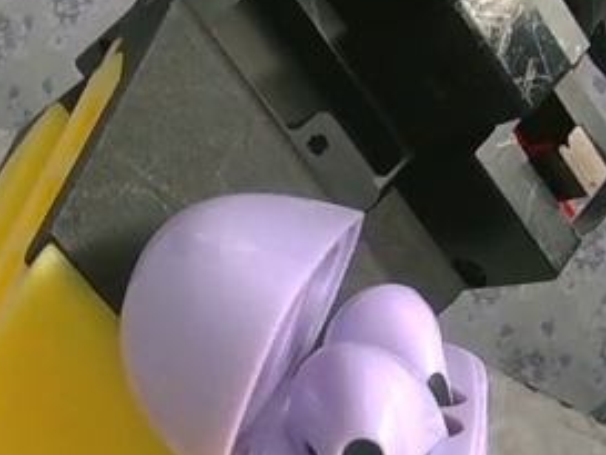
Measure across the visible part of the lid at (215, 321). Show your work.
Real size ~ 2.4 cm
Edge pixels: (154, 423), (289, 199)
Size in pixels = sqrt((289 - 154)**2 + (423 - 199)**2) = 262 px
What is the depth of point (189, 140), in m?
0.106
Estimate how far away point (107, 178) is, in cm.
9.9
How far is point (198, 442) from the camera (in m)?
0.070
